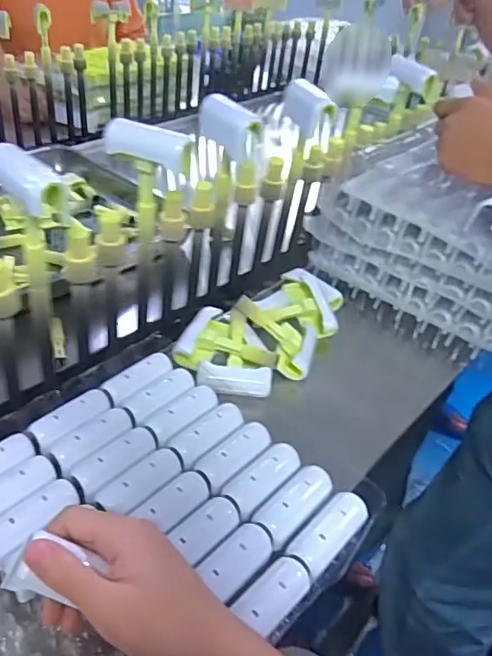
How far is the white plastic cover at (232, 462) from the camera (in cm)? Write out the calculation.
Edges: (205, 478), (264, 426)
Actual span ≈ 6.8 cm
Span in pixels = √((264 - 205)² + (478 - 426)²) = 79 px
Focal length ≈ 550 px
Distance = focal length · actual span / span in pixels = 550 · 6.8 / 79 = 47.3 cm
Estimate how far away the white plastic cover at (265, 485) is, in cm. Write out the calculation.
Edges: (235, 504), (293, 447)
Actual span ≈ 6.8 cm
Span in pixels = √((293 - 235)² + (504 - 447)²) = 81 px
Distance = focal length · actual span / span in pixels = 550 · 6.8 / 81 = 46.2 cm
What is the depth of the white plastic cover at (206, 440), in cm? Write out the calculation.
Edges: (178, 456), (238, 408)
Actual span ≈ 6.9 cm
Span in pixels = √((238 - 178)² + (456 - 408)²) = 77 px
Distance = focal length · actual span / span in pixels = 550 · 6.9 / 77 = 49.3 cm
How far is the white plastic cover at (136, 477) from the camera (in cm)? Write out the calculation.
Edges: (102, 509), (177, 455)
Actual span ≈ 7.5 cm
Span in pixels = √((177 - 102)² + (509 - 455)²) = 92 px
Distance = focal length · actual span / span in pixels = 550 · 7.5 / 92 = 44.8 cm
